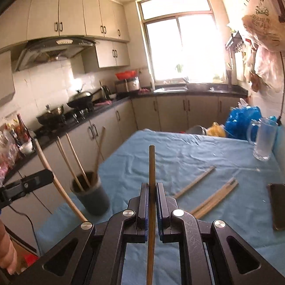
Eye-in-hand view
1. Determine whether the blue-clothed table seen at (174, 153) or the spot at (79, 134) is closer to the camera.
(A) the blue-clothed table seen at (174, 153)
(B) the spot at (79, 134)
(A)
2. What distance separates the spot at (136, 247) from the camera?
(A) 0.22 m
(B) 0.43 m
(A)
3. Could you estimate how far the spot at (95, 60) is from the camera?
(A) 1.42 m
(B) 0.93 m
(A)
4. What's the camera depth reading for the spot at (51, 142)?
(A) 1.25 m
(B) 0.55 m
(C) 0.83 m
(C)
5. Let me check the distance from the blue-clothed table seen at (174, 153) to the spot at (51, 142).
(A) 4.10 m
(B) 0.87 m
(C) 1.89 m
(B)
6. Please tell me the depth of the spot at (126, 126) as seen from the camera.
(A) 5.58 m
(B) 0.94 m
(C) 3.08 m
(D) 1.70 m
(D)
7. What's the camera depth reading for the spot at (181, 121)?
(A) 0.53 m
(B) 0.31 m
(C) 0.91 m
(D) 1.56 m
(D)
